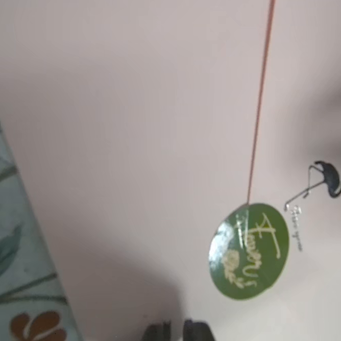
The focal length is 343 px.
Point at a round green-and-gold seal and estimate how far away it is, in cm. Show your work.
Location: (250, 250)
Edges: (241, 299), (256, 203)
Size in the image = √((256 - 241)² + (299 - 203)²) = 97 px
Physical size ≈ 2.7 cm
Depth = focal length × physical size / size in the image = 343 × 2.7 / 97 = 9.5 cm
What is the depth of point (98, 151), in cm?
8.0
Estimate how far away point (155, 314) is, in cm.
9.0
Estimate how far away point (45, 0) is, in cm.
7.1
